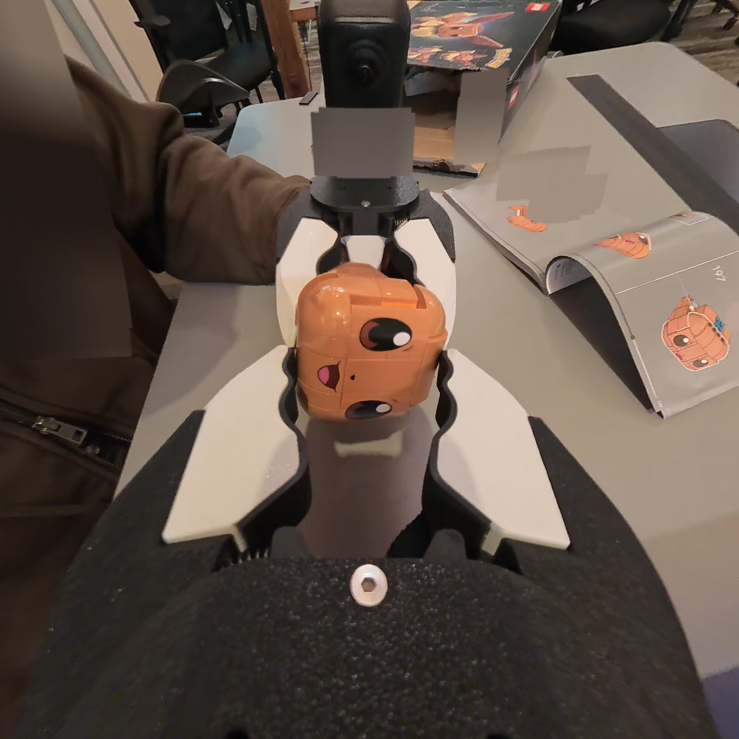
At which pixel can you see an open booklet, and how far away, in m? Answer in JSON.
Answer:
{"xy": [639, 296], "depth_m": 0.236}

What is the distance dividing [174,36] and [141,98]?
1081mm

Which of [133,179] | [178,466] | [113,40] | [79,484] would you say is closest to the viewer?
[178,466]

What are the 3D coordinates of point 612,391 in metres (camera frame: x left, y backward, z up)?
(-0.192, -0.245, -0.017)

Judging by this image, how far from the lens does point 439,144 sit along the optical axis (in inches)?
17.42

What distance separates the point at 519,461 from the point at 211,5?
2.867m

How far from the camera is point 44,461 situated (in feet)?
0.673

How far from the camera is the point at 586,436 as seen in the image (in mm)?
230

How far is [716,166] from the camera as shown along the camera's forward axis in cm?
36.2

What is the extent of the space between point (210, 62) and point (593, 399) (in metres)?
2.682

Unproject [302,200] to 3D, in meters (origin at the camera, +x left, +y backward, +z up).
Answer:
(0.044, -0.205, 0.112)

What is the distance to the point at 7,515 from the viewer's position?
0.557 feet

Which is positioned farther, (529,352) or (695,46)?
(695,46)

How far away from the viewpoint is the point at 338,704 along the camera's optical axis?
3.9 centimetres

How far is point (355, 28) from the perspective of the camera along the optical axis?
14.3 centimetres

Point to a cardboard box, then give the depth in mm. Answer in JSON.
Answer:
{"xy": [480, 44], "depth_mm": 419}

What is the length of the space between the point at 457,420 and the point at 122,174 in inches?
14.86

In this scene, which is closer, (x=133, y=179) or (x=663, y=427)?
(x=663, y=427)

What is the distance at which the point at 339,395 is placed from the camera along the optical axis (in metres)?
0.127
